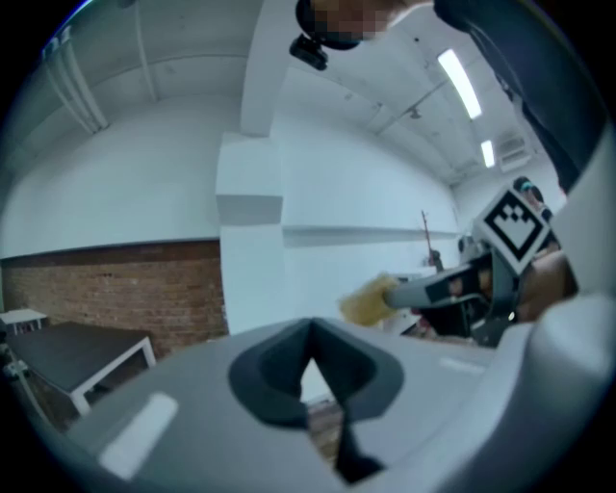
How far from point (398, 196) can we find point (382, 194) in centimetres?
38.5

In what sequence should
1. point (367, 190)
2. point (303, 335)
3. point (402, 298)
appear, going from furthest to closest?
point (367, 190) → point (402, 298) → point (303, 335)

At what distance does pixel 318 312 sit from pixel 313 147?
1.57 meters

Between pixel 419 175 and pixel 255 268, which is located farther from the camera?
pixel 419 175

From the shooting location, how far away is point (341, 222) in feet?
4.10

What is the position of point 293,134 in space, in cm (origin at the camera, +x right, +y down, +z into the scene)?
(-16.2, -112.5, 124.6)

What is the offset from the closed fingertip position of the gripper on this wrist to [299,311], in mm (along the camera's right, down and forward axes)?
(-84, 481, 1002)

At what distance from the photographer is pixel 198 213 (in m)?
0.82

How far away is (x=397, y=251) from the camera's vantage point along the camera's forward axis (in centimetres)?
172.7

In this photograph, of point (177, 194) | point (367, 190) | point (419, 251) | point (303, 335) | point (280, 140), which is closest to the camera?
point (303, 335)

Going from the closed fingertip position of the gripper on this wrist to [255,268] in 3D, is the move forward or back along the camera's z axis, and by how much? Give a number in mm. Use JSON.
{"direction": "forward", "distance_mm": 767}

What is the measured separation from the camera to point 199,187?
846mm

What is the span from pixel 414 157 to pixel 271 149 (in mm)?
3259

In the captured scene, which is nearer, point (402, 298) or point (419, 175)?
point (402, 298)

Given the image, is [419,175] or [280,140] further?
[419,175]

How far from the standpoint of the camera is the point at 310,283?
1.19m

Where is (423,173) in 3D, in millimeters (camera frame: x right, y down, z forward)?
(2506, -1573, 2485)

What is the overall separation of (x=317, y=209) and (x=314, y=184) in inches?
9.56

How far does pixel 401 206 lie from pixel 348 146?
1.05m

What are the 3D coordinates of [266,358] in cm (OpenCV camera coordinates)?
(-2.2, 5.9, 6.2)

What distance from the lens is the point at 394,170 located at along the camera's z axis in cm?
187.2

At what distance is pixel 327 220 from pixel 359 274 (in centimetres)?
65.0

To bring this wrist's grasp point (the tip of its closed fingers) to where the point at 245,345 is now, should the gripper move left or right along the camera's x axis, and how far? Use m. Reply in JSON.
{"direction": "left", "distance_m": 0.041}

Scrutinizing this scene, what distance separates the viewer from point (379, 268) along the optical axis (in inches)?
60.46

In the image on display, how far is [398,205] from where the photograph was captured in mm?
1720

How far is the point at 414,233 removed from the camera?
76.95 inches

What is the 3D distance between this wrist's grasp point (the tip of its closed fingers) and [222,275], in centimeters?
87.5
